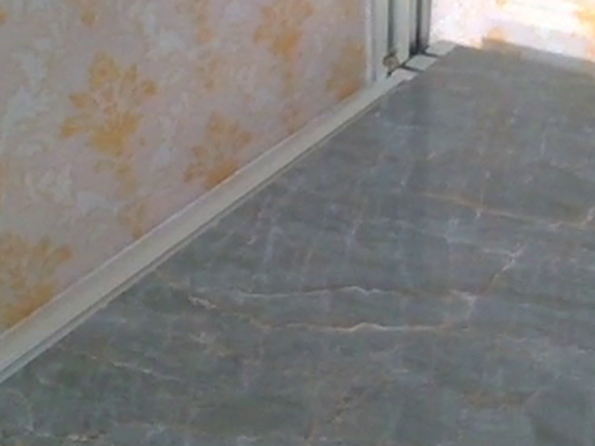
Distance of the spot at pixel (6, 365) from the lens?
28.6 centimetres.
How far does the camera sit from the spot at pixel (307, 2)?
48.7 centimetres.
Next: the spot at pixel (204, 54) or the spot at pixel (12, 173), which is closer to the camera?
The spot at pixel (12, 173).
